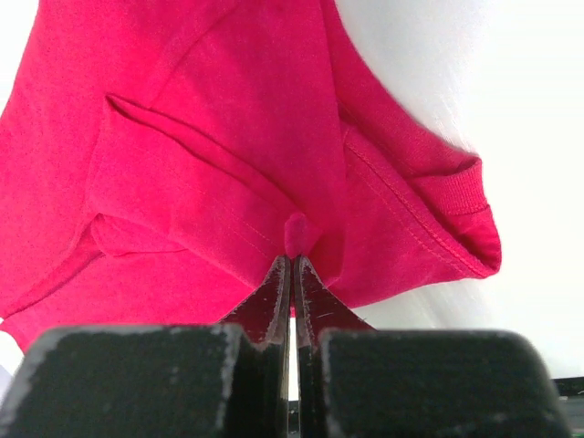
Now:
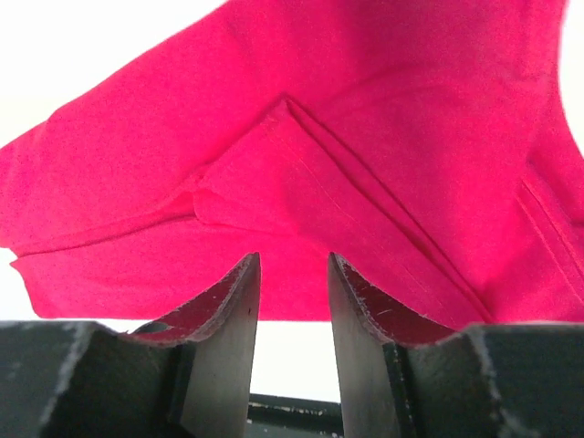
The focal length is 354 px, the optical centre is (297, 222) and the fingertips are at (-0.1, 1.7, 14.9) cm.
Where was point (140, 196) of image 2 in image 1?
[57, 239]
